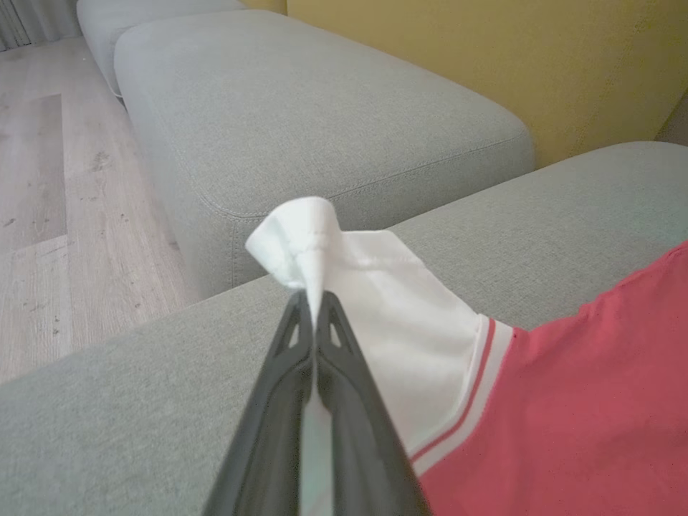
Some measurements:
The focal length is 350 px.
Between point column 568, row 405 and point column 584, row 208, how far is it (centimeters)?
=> 23.0 cm
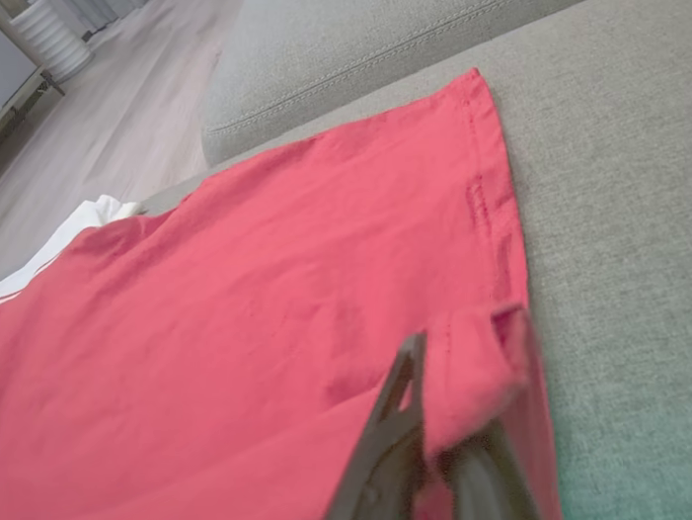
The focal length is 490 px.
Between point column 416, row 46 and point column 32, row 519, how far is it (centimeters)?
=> 43.5 cm
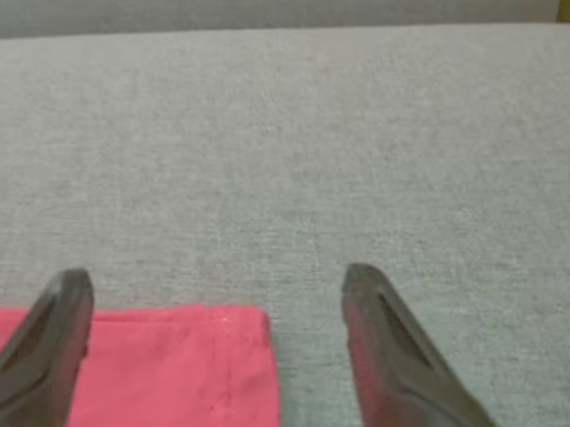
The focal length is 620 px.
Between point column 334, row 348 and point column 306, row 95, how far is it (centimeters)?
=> 11.0 cm
